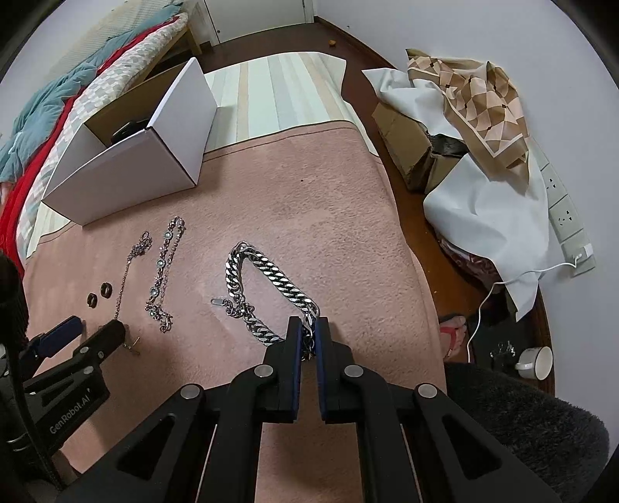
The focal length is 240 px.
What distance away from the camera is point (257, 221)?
0.514 feet

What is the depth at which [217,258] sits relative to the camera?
0.151 meters

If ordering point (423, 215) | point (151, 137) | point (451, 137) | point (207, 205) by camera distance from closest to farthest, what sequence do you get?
point (151, 137), point (207, 205), point (451, 137), point (423, 215)

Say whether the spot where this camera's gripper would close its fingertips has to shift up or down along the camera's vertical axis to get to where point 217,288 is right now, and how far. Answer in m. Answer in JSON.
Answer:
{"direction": "up", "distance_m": 0.021}

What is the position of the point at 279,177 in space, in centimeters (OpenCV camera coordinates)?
(-2.1, -6.2, 16.6)

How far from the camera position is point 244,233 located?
15.4cm

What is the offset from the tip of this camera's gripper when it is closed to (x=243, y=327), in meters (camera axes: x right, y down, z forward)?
(-0.040, 0.002, 0.006)

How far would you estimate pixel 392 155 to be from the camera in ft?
1.998

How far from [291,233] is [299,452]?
0.137 m

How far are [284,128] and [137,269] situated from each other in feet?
0.561

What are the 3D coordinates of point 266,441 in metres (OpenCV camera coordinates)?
(-0.024, 0.106, 0.111)

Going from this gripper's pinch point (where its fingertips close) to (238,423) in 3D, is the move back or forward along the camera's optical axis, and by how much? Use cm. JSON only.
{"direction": "back", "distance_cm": 7.9}

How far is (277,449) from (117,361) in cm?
14.0

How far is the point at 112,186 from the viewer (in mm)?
144

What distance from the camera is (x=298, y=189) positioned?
0.162 meters

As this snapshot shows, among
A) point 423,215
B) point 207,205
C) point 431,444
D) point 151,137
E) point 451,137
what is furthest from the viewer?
point 423,215

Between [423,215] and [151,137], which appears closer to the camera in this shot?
[151,137]

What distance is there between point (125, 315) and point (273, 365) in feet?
0.474

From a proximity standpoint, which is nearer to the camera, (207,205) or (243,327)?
(243,327)

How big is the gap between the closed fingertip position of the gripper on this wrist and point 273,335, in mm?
22

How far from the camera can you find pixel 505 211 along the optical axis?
0.405 metres

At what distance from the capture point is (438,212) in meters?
0.505

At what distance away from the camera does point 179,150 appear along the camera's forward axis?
0.464 feet

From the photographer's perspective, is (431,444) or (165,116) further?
(165,116)

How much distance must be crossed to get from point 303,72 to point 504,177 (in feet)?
1.640

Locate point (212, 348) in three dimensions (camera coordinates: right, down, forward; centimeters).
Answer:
(-5.8, 5.3, 13.2)

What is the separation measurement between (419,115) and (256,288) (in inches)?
24.03
